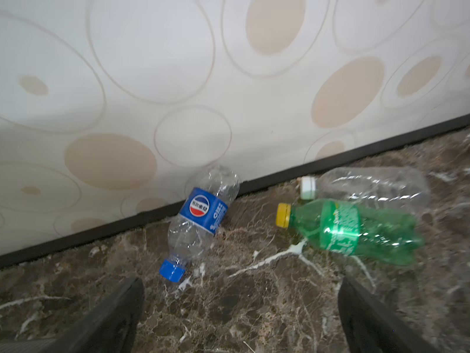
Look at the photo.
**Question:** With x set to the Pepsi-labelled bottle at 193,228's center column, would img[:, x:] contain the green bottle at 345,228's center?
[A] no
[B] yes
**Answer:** B

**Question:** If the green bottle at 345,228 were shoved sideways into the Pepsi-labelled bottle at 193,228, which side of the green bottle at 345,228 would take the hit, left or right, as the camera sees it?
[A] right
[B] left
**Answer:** B

